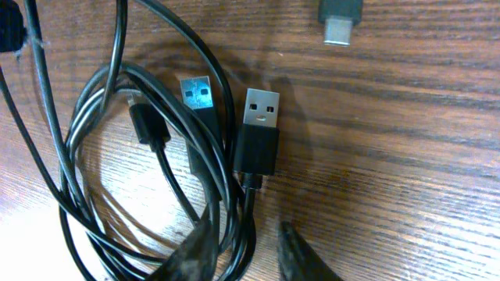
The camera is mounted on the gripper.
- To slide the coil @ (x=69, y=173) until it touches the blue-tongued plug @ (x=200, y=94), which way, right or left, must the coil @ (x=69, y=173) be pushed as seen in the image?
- right
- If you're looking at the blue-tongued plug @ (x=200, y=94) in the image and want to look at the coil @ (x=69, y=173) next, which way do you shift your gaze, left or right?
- left
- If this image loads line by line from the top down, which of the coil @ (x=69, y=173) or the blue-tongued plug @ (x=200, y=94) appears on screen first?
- the blue-tongued plug
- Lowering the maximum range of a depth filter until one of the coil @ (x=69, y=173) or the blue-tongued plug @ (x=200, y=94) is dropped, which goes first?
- the coil
